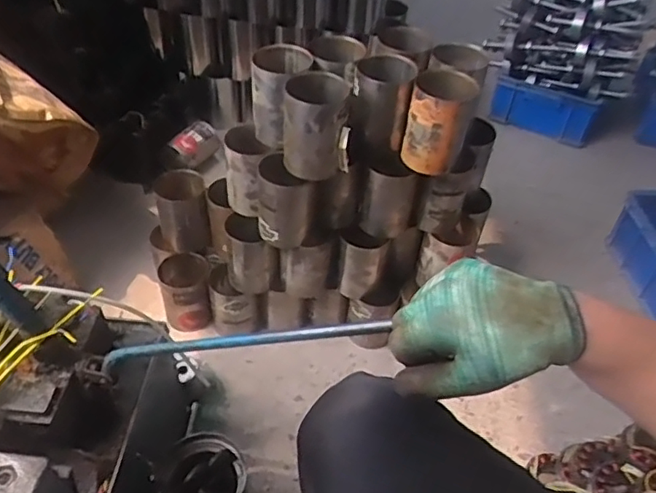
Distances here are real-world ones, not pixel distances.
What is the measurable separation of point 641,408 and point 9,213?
1086mm

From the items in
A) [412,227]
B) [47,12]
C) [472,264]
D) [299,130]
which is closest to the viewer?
[472,264]

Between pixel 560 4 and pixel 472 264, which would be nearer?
pixel 472 264

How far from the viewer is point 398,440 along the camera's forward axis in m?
0.47

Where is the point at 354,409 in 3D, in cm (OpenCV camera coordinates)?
(2.2, 13.6, 48.4)

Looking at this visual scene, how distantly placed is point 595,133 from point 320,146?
42.24 inches

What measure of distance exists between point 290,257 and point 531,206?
2.509ft

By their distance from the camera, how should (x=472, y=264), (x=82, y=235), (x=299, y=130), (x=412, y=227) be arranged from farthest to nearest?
(x=82, y=235) → (x=412, y=227) → (x=299, y=130) → (x=472, y=264)

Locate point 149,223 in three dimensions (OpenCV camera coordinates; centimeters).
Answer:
(-41.9, -5.4, 135.8)

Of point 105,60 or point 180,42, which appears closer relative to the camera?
point 105,60

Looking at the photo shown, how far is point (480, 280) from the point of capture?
17.20 inches

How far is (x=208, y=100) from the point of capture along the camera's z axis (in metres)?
1.57

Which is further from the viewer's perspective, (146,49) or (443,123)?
(146,49)

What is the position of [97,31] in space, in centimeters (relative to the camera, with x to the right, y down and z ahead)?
(-52.7, -49.0, 132.0)

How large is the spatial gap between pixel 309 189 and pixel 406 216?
18.3 cm

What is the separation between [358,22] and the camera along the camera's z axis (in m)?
1.38

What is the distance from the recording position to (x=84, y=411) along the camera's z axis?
68.3cm

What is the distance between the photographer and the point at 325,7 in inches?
54.37

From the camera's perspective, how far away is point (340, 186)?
2.970ft

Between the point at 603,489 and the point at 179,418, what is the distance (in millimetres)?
657

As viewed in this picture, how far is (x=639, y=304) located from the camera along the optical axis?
1.22 metres

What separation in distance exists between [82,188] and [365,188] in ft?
2.80

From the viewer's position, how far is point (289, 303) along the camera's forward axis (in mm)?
1072
